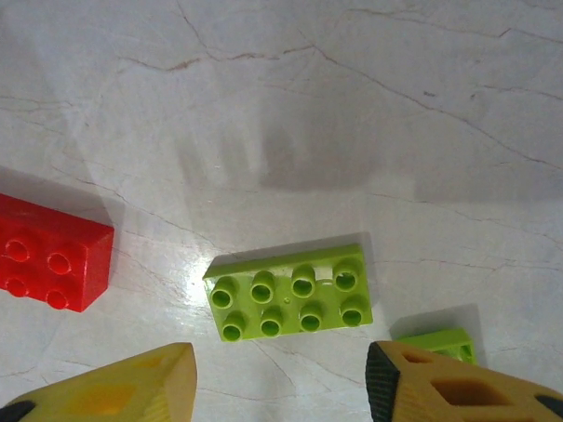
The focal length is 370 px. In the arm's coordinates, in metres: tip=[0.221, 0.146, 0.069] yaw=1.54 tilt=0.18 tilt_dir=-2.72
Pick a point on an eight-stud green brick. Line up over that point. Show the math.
Eight-stud green brick: pixel (289, 293)
Going straight down, the gripper lands at: (290, 279)
Gap right in the picture ≈ -0.001 m
Gap up in the picture ≈ -0.007 m
Picture right, in the arm's axes = (cos(yaw), sin(yaw)) = (cos(1.54), sin(1.54)) = (0.031, 1.000)
Picture up, in the arm's axes = (-sin(yaw), cos(yaw)) = (-1.000, 0.031)
Move = gap right * picture right + gap up * picture up = -0.001 * (0.031, 1.000) + (-0.007) * (-1.000, 0.031) = (0.007, -0.001) m
Target = tip + move = (0.221, 0.146) + (0.007, -0.001) = (0.228, 0.145) m
Distance to move = sqrt(0.007^2 + (-0.001)^2) = 0.007 m
Lined up already (within 0.02 m)? 0.007 < 0.02, so yes
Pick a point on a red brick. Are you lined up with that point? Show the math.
Red brick: pixel (43, 249)
Going straight down, the gripper lands at: (290, 279)
Gap right in the picture ≈ -0.093 m
Gap up in the picture ≈ 0.012 m
Picture right, in the arm's axes = (cos(yaw), sin(yaw)) = (cos(1.54), sin(1.54)) = (0.031, 1.000)
Picture up, in the arm's axes = (-sin(yaw), cos(yaw)) = (-1.000, 0.031)
Move = gap right * picture right + gap up * picture up = -0.093 * (0.031, 1.000) + 0.012 * (-1.000, 0.031) = (-0.015, -0.093) m
Target = tip + move = (0.221, 0.146) + (-0.015, -0.093) = (0.206, 0.053) m
Distance to move = sqrt((-0.015)^2 + (-0.093)^2) = 0.094 m
Lined up (within 0.02 m)? 0.094 >= 0.02, so no
